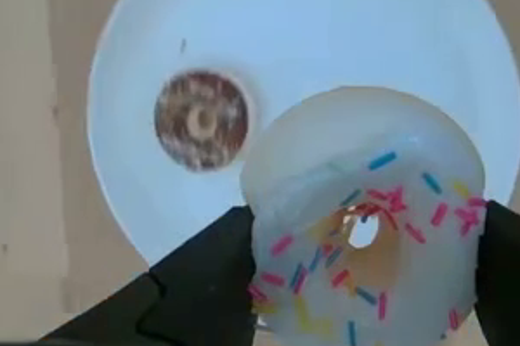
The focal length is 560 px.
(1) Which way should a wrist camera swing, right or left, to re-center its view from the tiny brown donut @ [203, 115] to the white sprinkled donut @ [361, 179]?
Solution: Right.
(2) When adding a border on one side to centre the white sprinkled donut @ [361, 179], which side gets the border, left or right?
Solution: Right.
